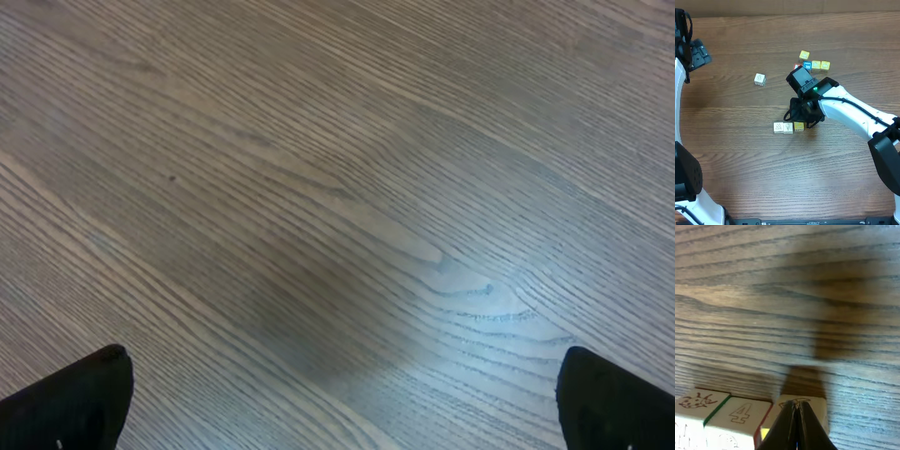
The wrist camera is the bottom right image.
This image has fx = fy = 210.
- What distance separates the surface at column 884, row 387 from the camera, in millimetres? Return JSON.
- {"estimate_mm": 109}
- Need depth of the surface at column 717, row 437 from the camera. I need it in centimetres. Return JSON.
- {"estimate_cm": 11.5}
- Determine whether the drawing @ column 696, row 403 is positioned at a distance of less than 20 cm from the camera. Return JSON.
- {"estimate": true}
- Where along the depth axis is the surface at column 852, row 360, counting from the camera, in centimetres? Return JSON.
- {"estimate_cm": 11.0}
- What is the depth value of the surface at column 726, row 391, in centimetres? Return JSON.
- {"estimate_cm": 14.3}
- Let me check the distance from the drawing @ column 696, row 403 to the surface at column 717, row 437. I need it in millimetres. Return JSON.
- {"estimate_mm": 28}
